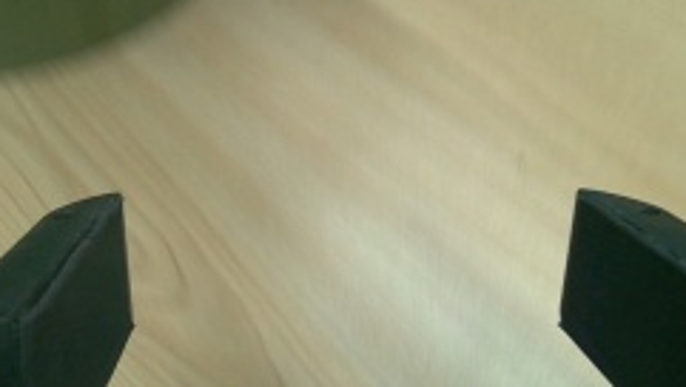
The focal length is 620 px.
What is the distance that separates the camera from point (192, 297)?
15.4cm

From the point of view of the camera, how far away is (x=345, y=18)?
215mm

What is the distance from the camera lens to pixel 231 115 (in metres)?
0.186

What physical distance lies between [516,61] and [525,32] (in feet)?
0.048

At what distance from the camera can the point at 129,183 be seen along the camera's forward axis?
0.170 m

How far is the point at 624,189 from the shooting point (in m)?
0.196

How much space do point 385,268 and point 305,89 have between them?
6.6 cm

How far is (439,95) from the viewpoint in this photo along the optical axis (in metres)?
0.204

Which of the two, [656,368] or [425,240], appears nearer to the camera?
[656,368]

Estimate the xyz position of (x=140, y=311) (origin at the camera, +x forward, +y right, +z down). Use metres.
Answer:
(0.151, -0.050, 0.029)

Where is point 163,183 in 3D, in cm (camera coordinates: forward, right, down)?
(16.9, -5.0, -0.3)

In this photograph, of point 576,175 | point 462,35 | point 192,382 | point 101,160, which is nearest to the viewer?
point 192,382

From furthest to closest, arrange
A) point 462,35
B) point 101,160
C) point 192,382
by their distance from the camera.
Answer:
point 462,35 > point 101,160 > point 192,382

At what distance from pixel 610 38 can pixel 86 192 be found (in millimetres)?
186

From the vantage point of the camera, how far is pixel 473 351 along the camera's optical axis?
0.158 m

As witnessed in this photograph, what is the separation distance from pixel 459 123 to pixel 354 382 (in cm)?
9.1

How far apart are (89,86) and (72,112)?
0.011m

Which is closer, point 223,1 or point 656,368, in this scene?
point 656,368

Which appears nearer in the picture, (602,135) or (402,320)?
(402,320)

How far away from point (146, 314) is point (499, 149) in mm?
116

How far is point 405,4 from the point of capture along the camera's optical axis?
223mm

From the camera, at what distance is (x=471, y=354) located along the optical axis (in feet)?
0.517

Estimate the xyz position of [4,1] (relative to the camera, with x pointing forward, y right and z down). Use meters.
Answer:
(0.160, -0.092, -0.052)
